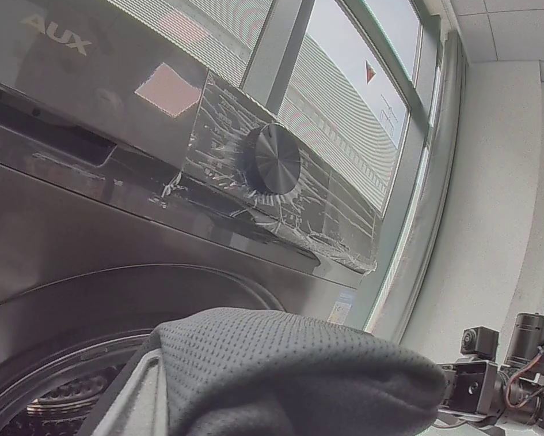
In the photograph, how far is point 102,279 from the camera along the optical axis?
0.587 feet

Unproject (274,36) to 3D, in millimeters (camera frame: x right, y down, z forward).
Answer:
(42, -656, 1009)

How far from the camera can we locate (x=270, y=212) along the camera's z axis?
0.866ft

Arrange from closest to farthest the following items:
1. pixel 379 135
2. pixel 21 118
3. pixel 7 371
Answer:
1. pixel 21 118
2. pixel 7 371
3. pixel 379 135

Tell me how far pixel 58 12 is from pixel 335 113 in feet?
4.852

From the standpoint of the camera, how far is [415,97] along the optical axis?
213.7 centimetres

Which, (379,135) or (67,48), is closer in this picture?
(67,48)

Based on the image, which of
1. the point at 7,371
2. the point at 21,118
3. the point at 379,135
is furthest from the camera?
the point at 379,135

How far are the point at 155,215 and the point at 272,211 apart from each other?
0.353 ft

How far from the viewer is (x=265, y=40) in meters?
1.023

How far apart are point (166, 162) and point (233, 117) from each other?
0.241 feet

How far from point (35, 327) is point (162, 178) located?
0.137m

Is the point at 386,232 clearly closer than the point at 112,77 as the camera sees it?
No

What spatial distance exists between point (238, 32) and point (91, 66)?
101.2 centimetres

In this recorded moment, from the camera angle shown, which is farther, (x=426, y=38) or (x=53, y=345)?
(x=426, y=38)

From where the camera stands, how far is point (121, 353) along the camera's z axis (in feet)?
0.669

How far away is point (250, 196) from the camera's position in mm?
243

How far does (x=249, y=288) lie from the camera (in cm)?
28.7

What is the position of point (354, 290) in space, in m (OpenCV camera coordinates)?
(0.128, 0.109, 0.466)

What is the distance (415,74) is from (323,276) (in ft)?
7.658

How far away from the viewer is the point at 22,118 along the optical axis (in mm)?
117

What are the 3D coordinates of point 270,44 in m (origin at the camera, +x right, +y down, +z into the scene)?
(0.026, -0.621, 1.006)

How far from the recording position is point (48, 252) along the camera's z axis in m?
0.146
